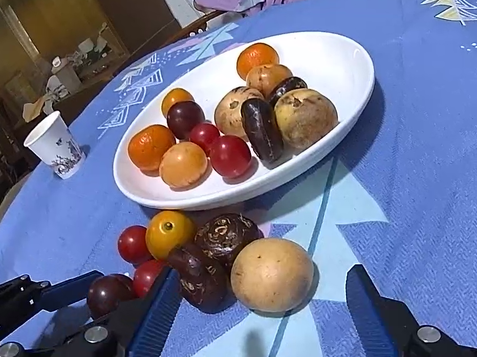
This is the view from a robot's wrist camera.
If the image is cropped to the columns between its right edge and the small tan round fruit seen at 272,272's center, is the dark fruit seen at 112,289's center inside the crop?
no
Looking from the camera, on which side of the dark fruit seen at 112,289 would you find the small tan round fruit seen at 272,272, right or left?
right
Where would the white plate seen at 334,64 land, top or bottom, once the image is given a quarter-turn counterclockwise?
top
